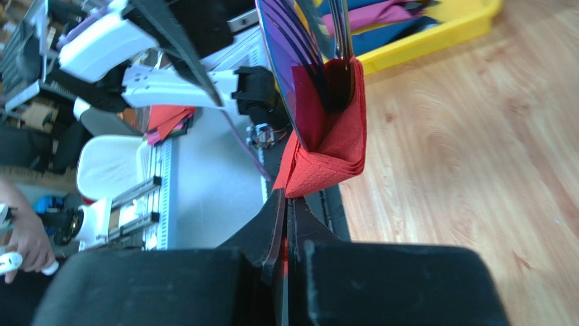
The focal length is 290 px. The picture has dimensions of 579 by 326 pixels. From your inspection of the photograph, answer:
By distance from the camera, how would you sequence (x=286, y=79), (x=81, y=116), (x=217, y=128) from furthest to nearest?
(x=81, y=116) > (x=217, y=128) > (x=286, y=79)

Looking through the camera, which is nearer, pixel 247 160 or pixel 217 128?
pixel 247 160

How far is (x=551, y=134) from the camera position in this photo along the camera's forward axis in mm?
352

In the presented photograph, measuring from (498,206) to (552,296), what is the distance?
0.346ft

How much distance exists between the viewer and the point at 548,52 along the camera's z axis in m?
0.377

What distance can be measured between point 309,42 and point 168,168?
2.730ft

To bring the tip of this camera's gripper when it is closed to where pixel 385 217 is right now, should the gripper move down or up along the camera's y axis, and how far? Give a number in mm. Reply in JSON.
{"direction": "down", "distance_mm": 67}

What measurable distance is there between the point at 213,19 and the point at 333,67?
0.165 metres

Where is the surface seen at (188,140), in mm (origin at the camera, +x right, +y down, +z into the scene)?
(-282, -63, 845)

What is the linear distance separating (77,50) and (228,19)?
27.2cm

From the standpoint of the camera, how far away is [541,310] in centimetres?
31.6

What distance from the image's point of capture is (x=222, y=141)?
74.4cm

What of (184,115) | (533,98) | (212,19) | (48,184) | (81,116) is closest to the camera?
(212,19)

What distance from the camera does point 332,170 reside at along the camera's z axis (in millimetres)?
115

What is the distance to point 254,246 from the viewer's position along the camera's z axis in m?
0.079

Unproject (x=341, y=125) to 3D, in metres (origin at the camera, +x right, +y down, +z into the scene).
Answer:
(0.024, -0.015, 0.124)

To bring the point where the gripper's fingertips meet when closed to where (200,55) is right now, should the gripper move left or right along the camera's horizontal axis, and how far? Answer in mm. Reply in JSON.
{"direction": "left", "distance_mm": 75}

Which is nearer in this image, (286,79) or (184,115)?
(286,79)

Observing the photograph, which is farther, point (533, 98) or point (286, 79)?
point (533, 98)

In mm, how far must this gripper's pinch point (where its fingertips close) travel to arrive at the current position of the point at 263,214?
42

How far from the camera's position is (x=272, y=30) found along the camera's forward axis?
0.309 feet

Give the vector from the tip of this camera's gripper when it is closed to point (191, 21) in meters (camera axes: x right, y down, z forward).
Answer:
(-0.077, -0.132, 0.088)

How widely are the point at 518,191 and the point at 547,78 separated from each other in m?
0.153

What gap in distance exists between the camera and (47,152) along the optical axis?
321.9cm

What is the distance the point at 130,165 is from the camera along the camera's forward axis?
1.472 metres

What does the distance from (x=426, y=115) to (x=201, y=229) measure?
21.40 inches

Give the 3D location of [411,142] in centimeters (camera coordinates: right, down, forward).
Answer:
(19.7, -3.1, 45.4)
